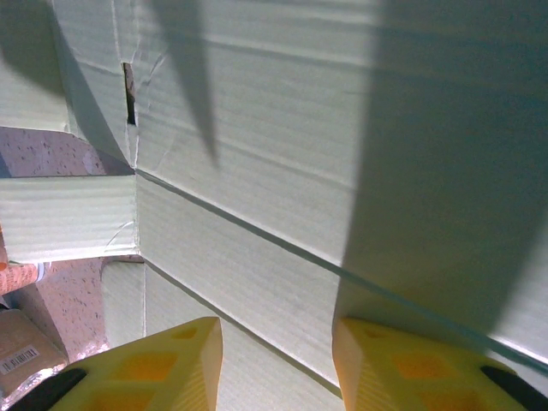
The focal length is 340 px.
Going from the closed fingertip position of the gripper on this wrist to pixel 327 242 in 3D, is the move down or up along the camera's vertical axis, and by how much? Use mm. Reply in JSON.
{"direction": "up", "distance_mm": 26}

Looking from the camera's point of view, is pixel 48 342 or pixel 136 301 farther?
pixel 48 342

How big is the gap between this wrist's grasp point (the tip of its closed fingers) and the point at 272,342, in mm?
21

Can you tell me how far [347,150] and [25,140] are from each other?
0.598ft

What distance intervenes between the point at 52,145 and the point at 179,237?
3.61 inches

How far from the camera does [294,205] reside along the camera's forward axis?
0.09m

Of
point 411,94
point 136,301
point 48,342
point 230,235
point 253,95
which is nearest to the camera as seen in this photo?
point 411,94

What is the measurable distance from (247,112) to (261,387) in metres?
0.10

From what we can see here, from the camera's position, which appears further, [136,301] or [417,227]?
[136,301]

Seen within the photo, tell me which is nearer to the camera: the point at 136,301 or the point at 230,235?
the point at 230,235

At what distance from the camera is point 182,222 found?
12.0 centimetres

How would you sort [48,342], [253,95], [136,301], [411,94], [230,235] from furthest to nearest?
[48,342] → [136,301] → [230,235] → [253,95] → [411,94]

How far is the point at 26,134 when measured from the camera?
0.573 ft

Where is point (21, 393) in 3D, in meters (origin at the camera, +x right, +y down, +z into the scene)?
(-0.173, 0.126, 0.227)

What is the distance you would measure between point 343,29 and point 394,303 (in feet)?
0.21

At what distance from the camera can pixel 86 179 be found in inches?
4.83

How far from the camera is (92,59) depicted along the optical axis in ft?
0.40

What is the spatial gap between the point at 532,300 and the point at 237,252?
76 millimetres

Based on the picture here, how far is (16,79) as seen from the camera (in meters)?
0.13

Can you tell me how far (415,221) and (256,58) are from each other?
5.5 cm

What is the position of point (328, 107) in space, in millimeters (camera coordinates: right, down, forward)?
(12, -23, 77)

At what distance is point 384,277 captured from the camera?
8.1 centimetres

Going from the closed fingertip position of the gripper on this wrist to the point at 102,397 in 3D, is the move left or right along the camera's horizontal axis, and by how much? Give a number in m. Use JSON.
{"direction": "left", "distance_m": 0.032}

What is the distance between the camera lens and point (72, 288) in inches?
7.94

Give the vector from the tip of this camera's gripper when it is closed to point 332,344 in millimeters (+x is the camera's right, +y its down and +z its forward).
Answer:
(15, 5, 4)

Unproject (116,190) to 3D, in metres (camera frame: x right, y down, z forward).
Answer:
(-0.061, -0.007, 0.128)

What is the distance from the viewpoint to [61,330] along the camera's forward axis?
0.778 ft
